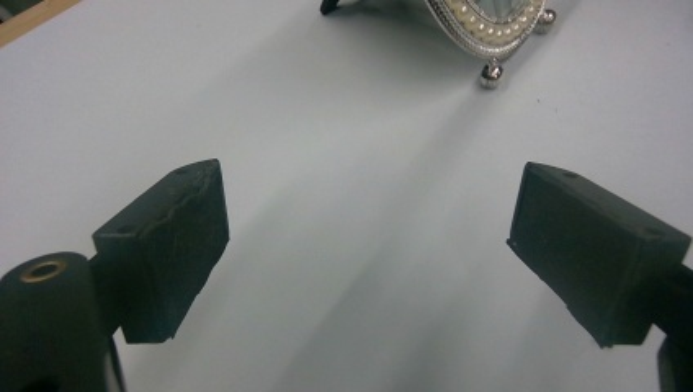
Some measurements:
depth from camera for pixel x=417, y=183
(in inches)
Roughly 6.3 inches
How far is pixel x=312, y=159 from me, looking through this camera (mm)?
Roughly 176 millimeters
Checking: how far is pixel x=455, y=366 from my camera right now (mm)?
Roughly 119 millimeters
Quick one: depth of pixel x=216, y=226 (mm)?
Roughly 89 millimeters
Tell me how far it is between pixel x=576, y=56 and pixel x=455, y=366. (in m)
Roughly 0.176 meters
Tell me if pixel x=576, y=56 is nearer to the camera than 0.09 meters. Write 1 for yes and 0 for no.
0
